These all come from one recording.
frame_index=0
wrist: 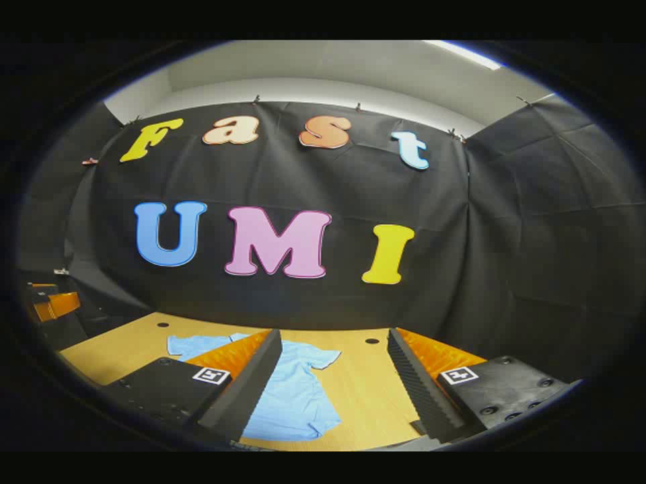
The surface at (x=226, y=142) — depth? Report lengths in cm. 63.1 centimeters
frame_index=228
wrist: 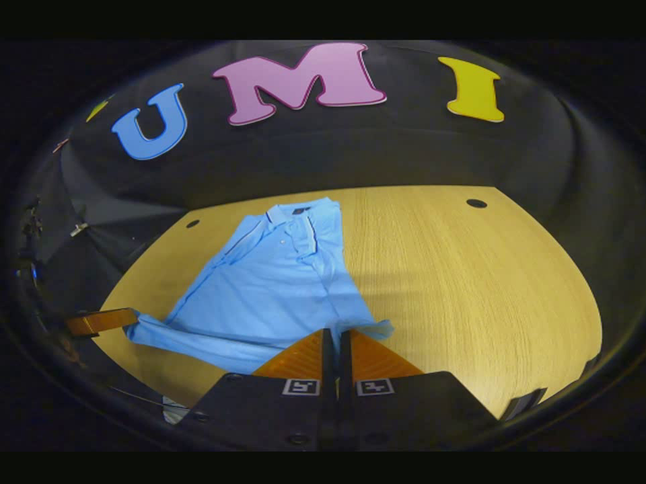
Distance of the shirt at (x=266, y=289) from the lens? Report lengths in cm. 31.7 centimeters
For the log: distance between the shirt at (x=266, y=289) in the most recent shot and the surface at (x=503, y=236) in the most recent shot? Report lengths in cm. 52.0 centimeters
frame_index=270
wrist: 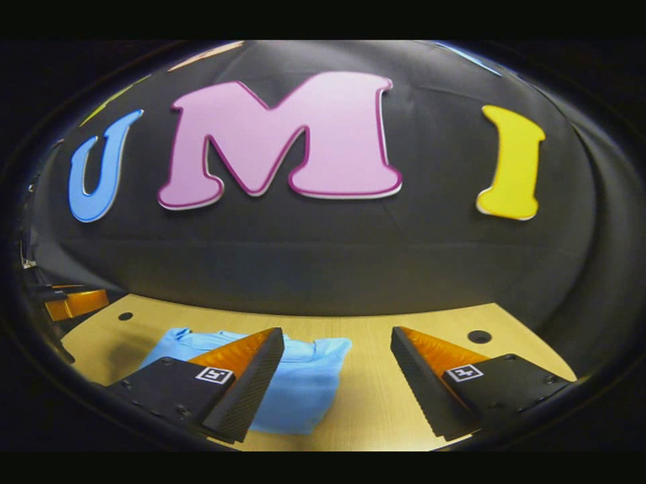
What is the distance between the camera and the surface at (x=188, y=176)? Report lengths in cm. 25.8 centimeters
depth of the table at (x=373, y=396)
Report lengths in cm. 20.6 centimeters
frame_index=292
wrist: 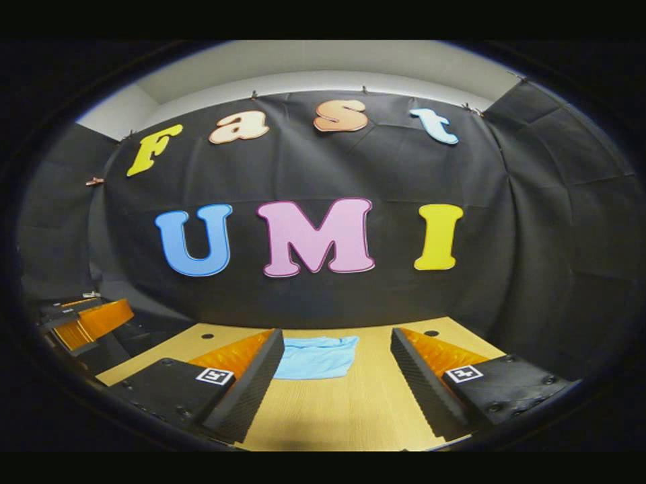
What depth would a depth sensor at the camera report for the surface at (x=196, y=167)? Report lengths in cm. 61.0 centimeters
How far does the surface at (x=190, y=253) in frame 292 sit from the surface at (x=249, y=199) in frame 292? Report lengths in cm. 33.4 centimeters
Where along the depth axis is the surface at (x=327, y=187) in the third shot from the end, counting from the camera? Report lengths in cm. 63.2 centimeters
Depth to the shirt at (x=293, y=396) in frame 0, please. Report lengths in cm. 34.7 centimeters
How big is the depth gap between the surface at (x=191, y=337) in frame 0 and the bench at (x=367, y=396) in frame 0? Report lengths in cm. 22.7 centimeters
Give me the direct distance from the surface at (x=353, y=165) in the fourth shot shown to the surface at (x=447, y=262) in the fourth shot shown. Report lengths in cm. 52.8 centimeters
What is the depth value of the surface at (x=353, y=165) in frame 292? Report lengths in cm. 60.7 centimeters
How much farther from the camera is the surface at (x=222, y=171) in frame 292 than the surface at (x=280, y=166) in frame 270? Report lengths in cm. 35.4 centimeters
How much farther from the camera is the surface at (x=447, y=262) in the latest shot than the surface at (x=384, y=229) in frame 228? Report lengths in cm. 25.7 centimeters
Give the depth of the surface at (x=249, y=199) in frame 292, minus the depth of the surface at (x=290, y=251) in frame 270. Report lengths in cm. 29.8 centimeters
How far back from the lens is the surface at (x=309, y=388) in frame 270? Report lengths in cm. 23.0 centimeters
